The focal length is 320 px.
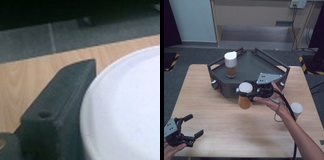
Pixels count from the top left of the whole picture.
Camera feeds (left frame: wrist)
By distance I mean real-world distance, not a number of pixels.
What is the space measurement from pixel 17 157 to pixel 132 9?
1.635m

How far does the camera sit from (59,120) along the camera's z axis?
0.075 metres

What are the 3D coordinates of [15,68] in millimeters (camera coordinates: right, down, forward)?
(-101, -19, 572)

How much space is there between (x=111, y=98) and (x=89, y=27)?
5.458ft

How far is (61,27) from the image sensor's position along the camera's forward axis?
1753 millimetres

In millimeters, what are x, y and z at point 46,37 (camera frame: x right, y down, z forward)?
(-157, -213, 1691)

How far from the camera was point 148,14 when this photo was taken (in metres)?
1.770

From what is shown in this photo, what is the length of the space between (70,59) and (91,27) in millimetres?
1180

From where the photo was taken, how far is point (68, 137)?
0.264ft

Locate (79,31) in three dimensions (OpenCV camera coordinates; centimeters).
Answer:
(0.2, -24.9, 170.0)

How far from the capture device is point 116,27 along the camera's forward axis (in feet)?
5.565

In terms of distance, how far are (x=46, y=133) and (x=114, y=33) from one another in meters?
1.611

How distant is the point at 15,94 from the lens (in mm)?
521

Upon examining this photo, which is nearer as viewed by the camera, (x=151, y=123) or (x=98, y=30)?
(x=151, y=123)

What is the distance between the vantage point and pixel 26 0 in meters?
1.511

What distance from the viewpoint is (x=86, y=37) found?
1.652m

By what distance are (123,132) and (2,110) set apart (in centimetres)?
43.5

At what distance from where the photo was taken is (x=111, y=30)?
1.675 metres

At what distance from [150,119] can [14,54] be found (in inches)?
61.93

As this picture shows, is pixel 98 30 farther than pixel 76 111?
Yes
